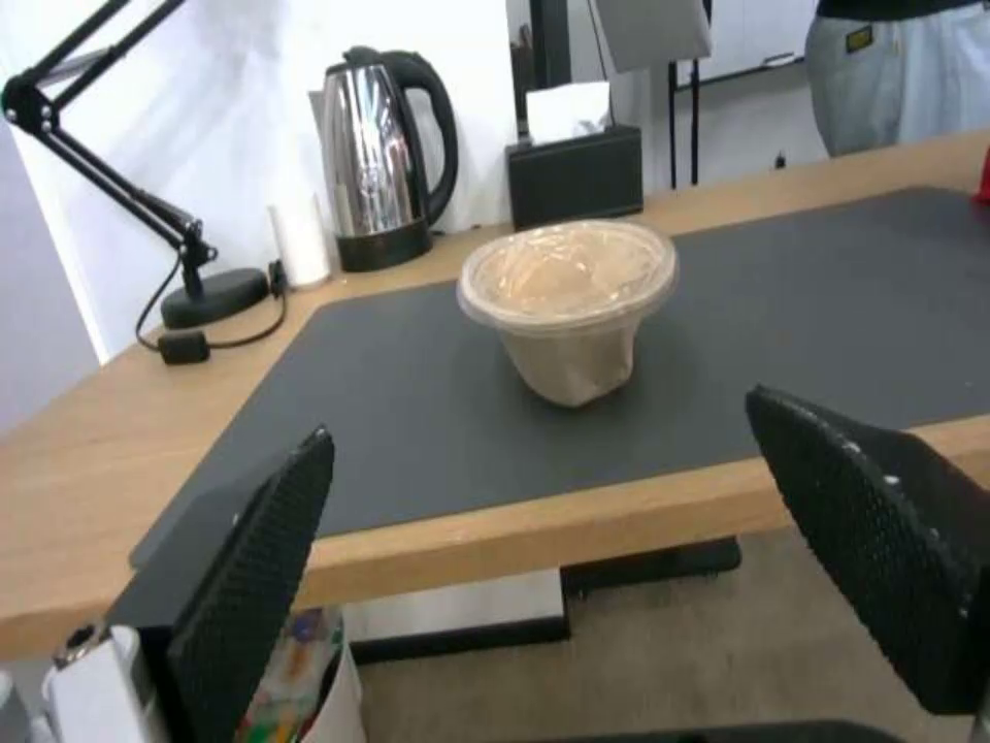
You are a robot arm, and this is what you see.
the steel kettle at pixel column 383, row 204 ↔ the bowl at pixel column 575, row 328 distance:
52.0cm
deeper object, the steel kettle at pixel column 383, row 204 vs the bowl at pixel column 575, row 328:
the steel kettle
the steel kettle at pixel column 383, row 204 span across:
19.6cm
